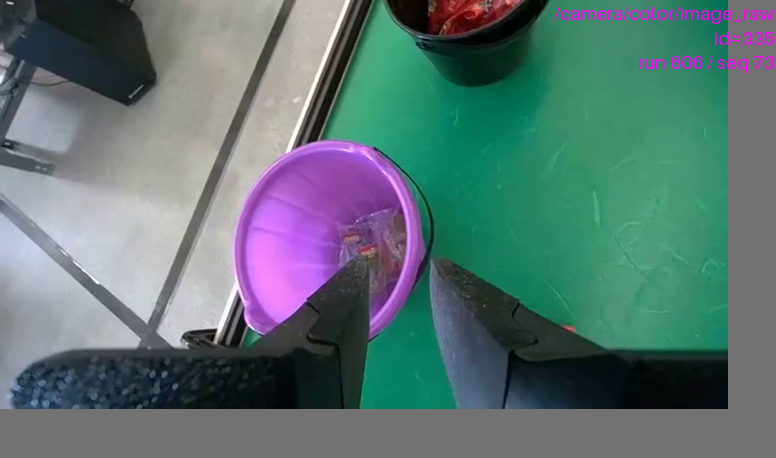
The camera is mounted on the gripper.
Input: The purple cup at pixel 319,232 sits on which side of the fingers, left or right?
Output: left
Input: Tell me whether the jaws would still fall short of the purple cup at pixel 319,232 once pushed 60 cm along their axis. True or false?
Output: False
